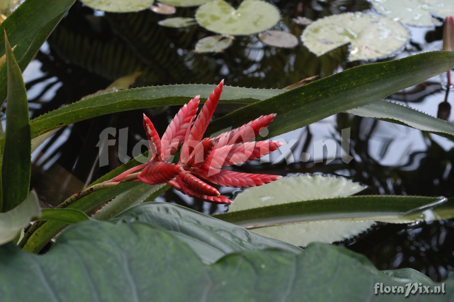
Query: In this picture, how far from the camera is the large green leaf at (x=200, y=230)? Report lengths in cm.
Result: 38.8 cm
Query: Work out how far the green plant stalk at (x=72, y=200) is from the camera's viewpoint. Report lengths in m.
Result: 0.407 m
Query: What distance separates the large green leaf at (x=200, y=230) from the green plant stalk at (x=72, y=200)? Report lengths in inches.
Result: 5.6 in
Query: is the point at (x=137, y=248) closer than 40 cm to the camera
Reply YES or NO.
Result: YES
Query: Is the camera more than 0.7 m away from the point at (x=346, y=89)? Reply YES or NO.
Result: NO
